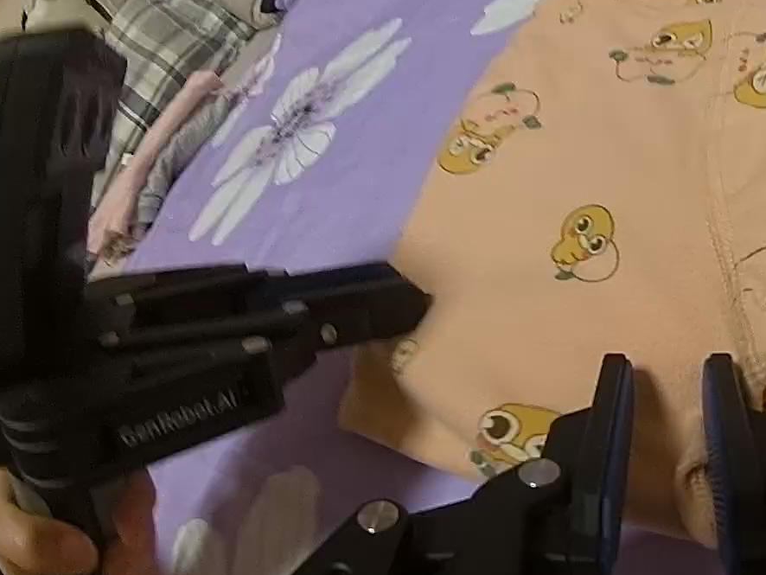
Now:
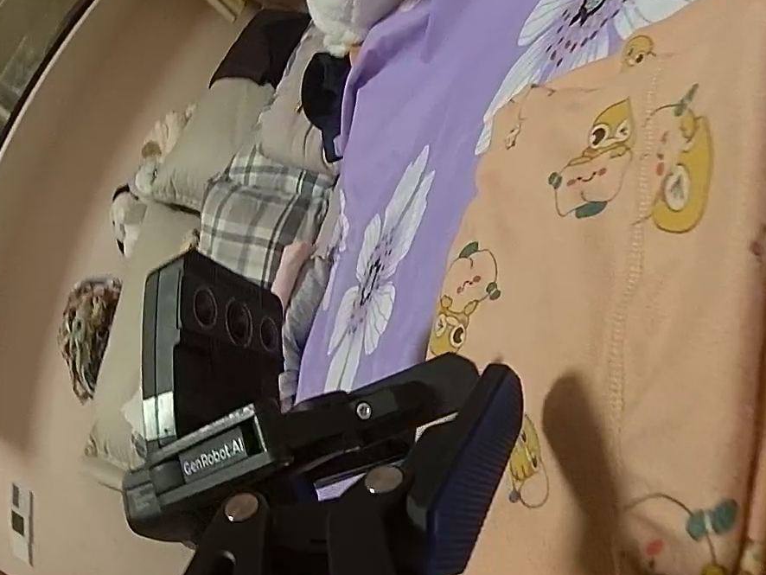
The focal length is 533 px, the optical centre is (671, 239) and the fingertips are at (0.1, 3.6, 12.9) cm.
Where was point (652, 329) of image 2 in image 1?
[749, 152]
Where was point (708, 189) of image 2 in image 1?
out of view
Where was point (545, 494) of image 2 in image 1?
[613, 268]
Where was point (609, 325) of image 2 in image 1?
[693, 150]
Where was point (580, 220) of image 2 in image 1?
[651, 84]
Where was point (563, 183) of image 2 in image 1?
[629, 59]
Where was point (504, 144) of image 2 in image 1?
[558, 18]
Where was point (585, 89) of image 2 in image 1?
[649, 6]
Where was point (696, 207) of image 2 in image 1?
out of view
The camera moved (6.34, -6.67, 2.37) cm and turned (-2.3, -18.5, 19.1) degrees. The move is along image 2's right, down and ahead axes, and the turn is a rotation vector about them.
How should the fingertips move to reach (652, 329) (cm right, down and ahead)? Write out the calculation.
Same point in image 1: (749, 152)
Lens distortion: small
Corrected for the turn = (749, 152) rotated by (2.3, 18.5, -19.1) degrees = (896, 67)
Shift in y = 67 - 329 = -262 px
Pixels from centre = 67 - 239 = -172 px
Depth = (focal length × move down - pixels from centre × move ahead) / shift = (533 × (-6.67) - (-172) × 2.37) / (-262) = (-3555.11 - (-407.64)) / (-262) = -3147.47 / (-262) = 12.0 cm
Right of the camera = (x - centre x) × depth / focal length = (652 - 671) × 12.0 / 533 = -0.4 cm
Down from the camera = (y - centre y) × depth / focal length = (329 - 239) × 12.0 / 533 = 2.0 cm
Offset = (right, down, depth) - fingertips = (-0.4, 2.0, 12.0) - (0.1, 3.6, 12.9) = (-0.5, -1.6, -0.9) cm
Between the fingers? maybe
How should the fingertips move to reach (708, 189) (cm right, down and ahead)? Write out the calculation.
Same point in image 1: out of view, so can't triangulate
Depth by eye ≈ 11.8 cm
Right of the camera = (x - centre x) × depth / focal length = (708 - 671) × 11.8 / 533 = 0.8 cm
Down from the camera = (y - centre y) × depth / focal length = (189 - 239) × 11.8 / 533 = -1.1 cm
Offset = (right, down, depth) - fingertips = (0.8, -1.1, 11.8) - (0.1, 3.6, 12.9) = (0.7, -4.7, -1.1) cm
Between the fingers? no
